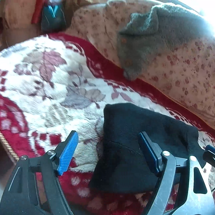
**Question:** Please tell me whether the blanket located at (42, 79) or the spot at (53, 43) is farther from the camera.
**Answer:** The spot at (53, 43).

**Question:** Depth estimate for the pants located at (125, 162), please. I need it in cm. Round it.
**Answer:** Approx. 12 cm.

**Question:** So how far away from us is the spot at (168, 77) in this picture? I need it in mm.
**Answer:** Approx. 407 mm.

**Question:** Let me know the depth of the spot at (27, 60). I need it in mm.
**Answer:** Approx. 218 mm.

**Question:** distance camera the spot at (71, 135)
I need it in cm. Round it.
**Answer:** Approx. 10 cm.

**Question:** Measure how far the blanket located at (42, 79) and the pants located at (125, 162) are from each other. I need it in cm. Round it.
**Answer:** Approx. 29 cm.

